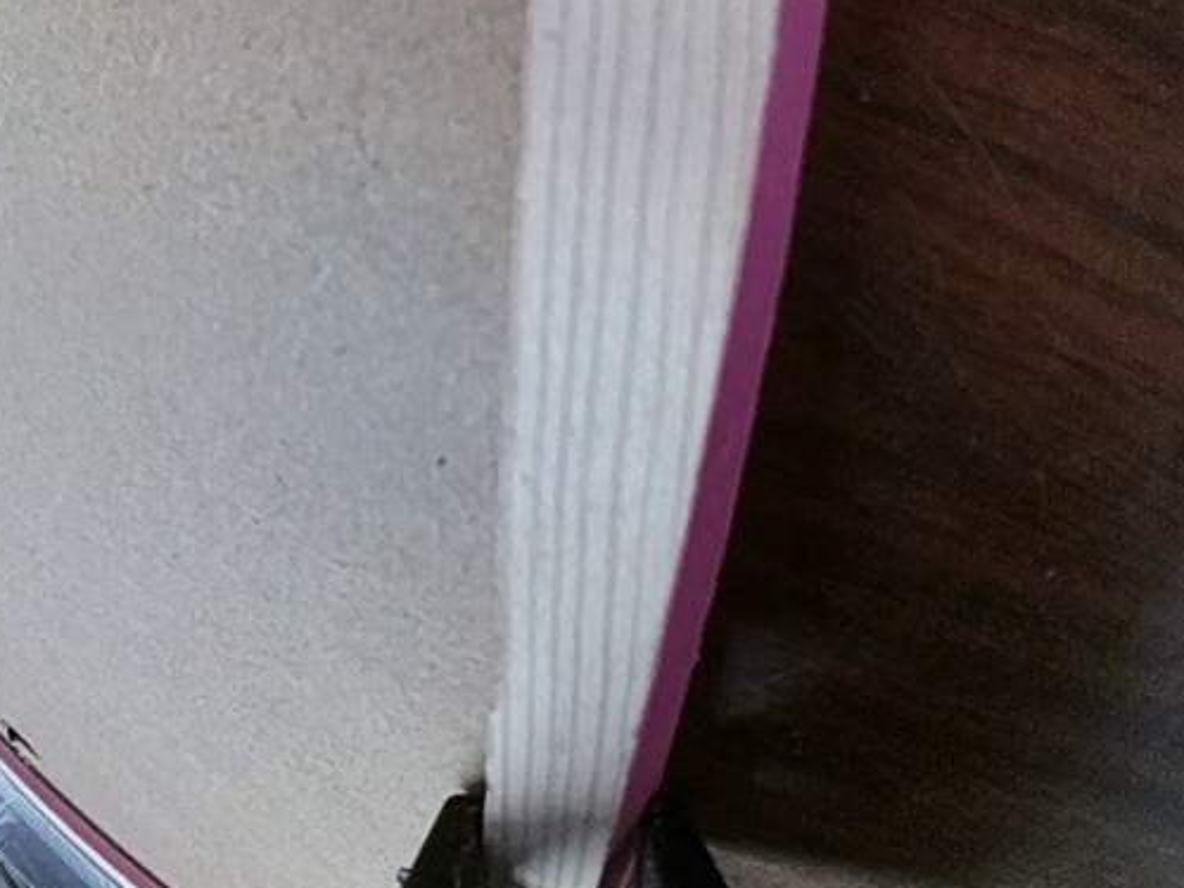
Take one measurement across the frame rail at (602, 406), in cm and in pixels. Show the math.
Actual span ≈ 1.8 cm
Opposite edges: (508, 400), (752, 416)
Span in pixels = √((752 - 508)² + (416 - 400)²) = 245 px
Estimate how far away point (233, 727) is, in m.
0.123
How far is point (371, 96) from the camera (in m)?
0.066
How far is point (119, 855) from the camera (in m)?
0.214
